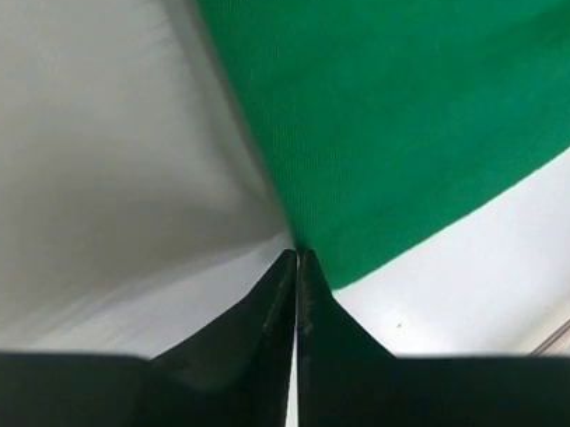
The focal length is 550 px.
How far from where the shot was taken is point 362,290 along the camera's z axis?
0.661 ft

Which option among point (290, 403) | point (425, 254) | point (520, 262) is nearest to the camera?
point (290, 403)

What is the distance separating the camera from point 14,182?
0.353 feet

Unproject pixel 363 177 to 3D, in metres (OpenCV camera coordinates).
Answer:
(0.022, -0.010, 0.156)

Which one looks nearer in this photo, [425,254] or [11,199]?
[11,199]

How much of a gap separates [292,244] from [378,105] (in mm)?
48

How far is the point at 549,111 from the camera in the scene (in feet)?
0.622

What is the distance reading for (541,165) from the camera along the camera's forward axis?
0.709ft

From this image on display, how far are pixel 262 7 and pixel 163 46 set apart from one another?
0.84 inches

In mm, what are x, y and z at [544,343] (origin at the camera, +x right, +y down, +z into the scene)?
(183, 92, 378)

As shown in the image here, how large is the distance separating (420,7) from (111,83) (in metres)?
0.075

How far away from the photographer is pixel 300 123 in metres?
0.133

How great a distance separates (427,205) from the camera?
185 mm

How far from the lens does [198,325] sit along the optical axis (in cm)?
16.2

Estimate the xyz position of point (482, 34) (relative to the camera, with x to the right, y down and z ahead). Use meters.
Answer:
(0.055, -0.050, 0.148)

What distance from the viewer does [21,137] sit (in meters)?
0.103

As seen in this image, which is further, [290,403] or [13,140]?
[13,140]

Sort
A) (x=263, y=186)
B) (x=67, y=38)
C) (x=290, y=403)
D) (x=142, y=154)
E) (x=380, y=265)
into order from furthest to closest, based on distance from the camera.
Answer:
(x=380, y=265) > (x=263, y=186) > (x=142, y=154) > (x=67, y=38) > (x=290, y=403)

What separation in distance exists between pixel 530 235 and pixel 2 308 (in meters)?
0.227

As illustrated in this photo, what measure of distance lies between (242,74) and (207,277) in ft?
0.197

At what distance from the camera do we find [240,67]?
0.117 m

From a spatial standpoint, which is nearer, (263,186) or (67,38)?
(67,38)

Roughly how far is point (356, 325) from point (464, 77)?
93 millimetres
